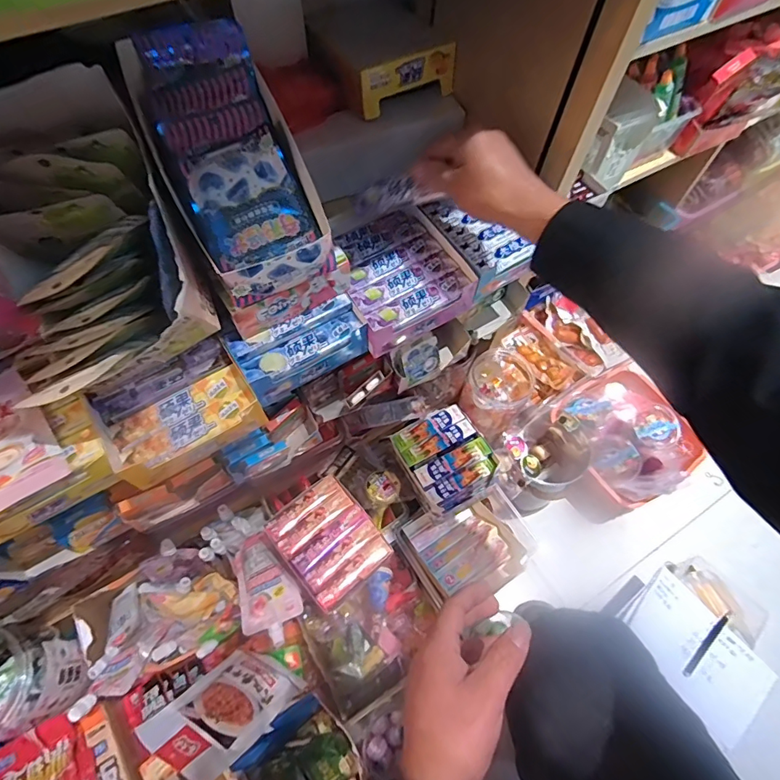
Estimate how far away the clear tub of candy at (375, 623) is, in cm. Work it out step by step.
Opposite edges: (317, 667), (427, 595)
Real size ≈ 21.1 cm
Size in pixels = √((427 - 317)² + (667 - 595)²) = 131 px
Focal length ≈ 470 px
Depth = focal length × real size / size in pixels = 470 × 21.1 / 131 = 75.7 cm
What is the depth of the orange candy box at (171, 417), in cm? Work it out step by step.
Opposite edges: (107, 451), (245, 377)
Real size ≈ 15.0 cm
Size in pixels = √((245 - 107)² + (451 - 377)²) = 157 px
Depth = focal length × real size / size in pixels = 470 × 15.0 / 157 = 44.9 cm
